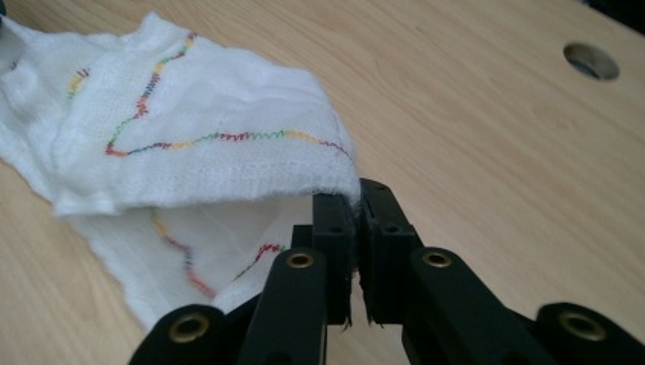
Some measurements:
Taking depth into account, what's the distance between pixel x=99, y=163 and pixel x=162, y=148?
3.2 cm
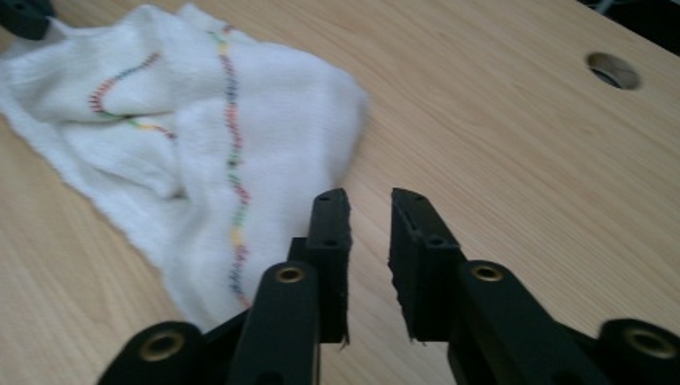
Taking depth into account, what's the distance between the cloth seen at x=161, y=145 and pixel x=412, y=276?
14.2 cm
